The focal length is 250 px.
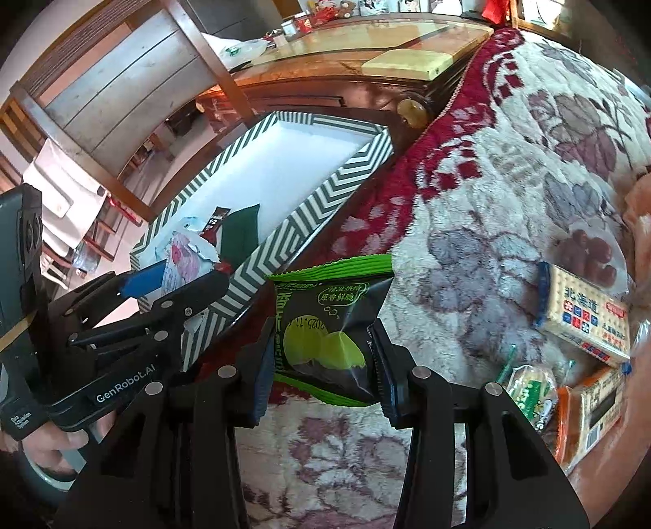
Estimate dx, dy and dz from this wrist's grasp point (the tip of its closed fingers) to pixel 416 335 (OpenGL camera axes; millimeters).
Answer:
(70, -15, -45)

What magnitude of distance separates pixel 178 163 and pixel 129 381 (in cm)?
200.6

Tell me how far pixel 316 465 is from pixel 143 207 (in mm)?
519

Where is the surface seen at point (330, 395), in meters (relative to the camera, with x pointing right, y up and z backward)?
(0.003, -0.051, -0.090)

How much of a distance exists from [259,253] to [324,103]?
652 mm

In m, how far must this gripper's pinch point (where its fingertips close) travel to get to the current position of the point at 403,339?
0.079

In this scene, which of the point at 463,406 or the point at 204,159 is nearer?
the point at 463,406

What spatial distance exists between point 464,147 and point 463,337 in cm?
22.7

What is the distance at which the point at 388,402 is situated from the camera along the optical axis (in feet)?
0.232

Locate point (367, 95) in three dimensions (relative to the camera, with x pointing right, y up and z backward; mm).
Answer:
(113, 426, -515)

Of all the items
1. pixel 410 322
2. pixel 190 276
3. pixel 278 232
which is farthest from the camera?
pixel 278 232

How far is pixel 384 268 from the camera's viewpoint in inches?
3.76

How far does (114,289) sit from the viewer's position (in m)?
0.135

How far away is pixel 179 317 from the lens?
11.8 centimetres

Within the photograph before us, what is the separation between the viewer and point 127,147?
0.340 m

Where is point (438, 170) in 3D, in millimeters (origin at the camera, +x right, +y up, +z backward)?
(128, 106, -241)

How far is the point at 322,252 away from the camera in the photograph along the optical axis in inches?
9.79

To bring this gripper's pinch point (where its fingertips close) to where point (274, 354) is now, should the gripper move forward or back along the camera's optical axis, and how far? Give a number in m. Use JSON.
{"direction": "back", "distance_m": 0.028}

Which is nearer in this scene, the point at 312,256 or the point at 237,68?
the point at 312,256

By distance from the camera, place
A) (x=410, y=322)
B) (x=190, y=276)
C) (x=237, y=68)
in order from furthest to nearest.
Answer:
(x=237, y=68) > (x=410, y=322) > (x=190, y=276)

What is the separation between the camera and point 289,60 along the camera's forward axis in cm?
63.7

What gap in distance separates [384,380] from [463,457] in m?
0.131

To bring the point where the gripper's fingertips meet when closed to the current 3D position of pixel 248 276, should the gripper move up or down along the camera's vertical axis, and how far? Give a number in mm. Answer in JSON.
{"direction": "up", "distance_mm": 28}

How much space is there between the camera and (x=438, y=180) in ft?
0.772

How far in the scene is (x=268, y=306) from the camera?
0.244 metres

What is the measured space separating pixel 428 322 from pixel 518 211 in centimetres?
14.7

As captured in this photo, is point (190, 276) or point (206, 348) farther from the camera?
point (206, 348)
